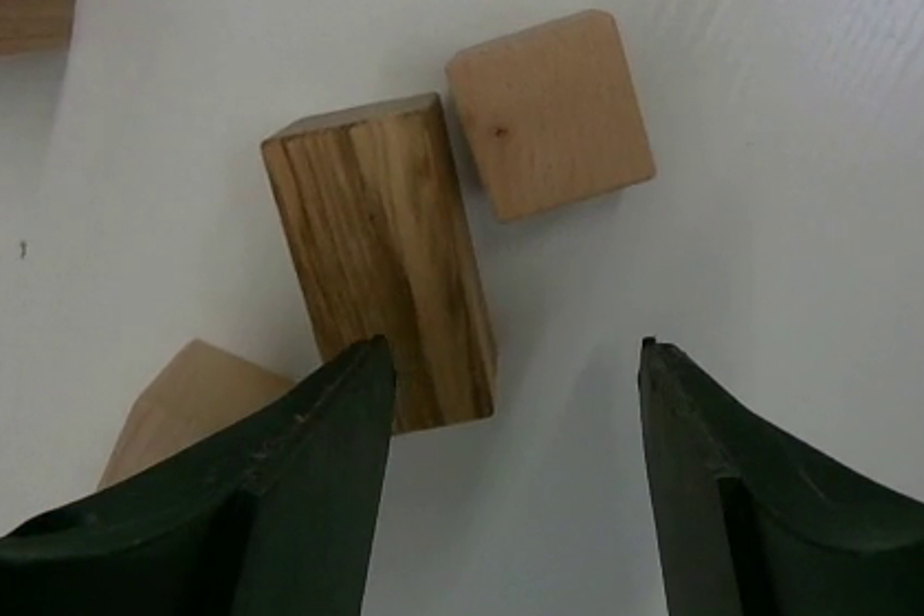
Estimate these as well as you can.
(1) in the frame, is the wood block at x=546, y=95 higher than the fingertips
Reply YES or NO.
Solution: YES
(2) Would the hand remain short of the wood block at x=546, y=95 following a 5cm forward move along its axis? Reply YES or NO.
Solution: NO
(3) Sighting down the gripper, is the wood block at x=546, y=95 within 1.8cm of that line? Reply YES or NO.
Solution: NO
